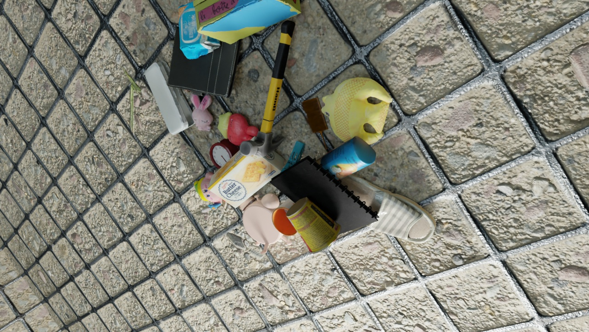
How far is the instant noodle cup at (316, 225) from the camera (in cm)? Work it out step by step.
Endpoints: (292, 205), (330, 244)
True size ≈ 13.2 cm
Size in pixels = √((330 - 292)² + (244 - 205)²) = 54 px
Focal length ≈ 420 px
Distance = focal length × true size / size in pixels = 420 × 13.2 / 54 = 102.7 cm
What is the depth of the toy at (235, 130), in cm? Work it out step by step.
Endpoints: (221, 114), (250, 140)
True size ≈ 10.5 cm
Size in pixels = √((250 - 221)² + (140 - 114)²) = 39 px
Distance = focal length × true size / size in pixels = 420 × 10.5 / 39 = 113.1 cm
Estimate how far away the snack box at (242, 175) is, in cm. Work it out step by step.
Endpoints: (219, 196), (273, 150)
True size ≈ 19.5 cm
Size in pixels = √((273 - 219)² + (196 - 150)²) = 71 px
Distance = focal length × true size / size in pixels = 420 × 19.5 / 71 = 115.4 cm
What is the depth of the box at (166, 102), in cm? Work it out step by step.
Endpoints: (154, 62), (184, 130)
True size ≈ 21.6 cm
Size in pixels = √((184 - 154)² + (130 - 62)²) = 74 px
Distance = focal length × true size / size in pixels = 420 × 21.6 / 74 = 122.6 cm
